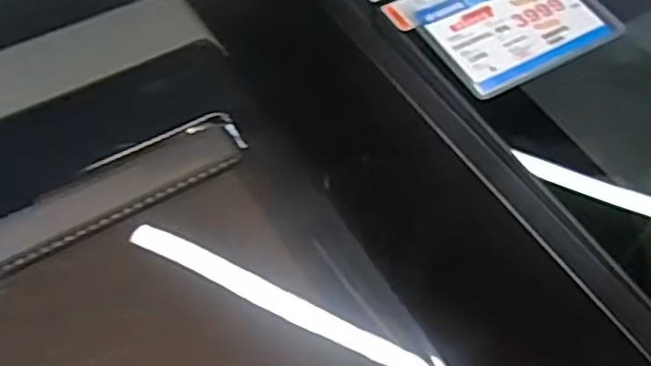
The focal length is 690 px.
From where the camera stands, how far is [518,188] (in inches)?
20.01

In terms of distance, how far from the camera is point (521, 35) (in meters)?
0.567

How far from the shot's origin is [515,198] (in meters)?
0.520

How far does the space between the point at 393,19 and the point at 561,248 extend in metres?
0.234

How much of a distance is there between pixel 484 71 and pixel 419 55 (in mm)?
56

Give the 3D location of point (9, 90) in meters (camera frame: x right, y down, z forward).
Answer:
(-0.231, -0.068, 0.562)

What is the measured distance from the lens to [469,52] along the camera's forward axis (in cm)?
55.5

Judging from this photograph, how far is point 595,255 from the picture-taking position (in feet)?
1.506

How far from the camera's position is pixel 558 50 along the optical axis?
0.549 m

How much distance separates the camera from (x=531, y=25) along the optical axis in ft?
1.881

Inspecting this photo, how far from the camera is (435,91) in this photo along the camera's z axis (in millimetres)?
560

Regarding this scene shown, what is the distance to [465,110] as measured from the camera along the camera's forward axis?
0.534m

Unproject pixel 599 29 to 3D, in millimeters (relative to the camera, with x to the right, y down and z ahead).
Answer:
(233, -129, 560)

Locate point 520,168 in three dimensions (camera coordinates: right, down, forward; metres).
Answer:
(0.147, -0.010, 0.498)
